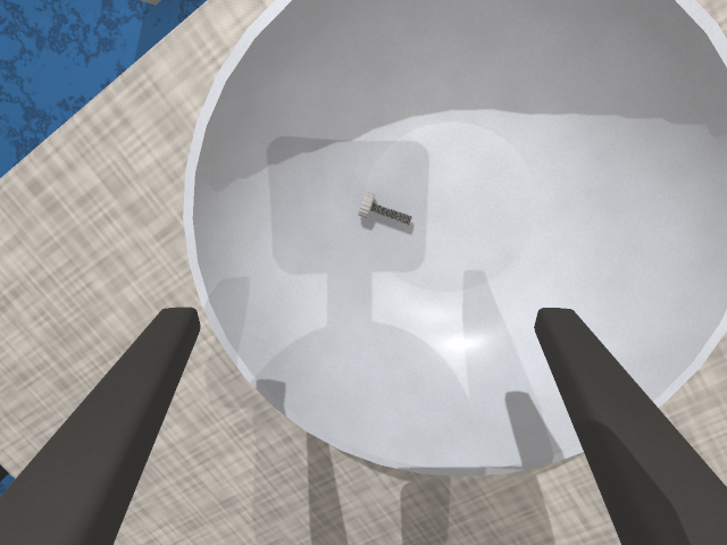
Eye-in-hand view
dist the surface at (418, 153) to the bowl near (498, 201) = 3.5 centimeters
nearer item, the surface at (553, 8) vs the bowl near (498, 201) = The surface at (553, 8)
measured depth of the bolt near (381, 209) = 18.6 centimeters
